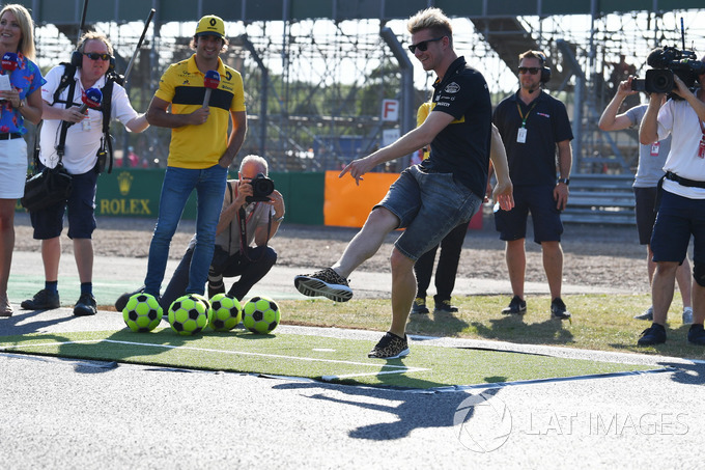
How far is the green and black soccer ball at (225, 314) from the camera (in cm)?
1425.0
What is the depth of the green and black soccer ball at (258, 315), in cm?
1403.9
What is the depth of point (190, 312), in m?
13.63
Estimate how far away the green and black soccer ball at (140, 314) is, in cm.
1383.6
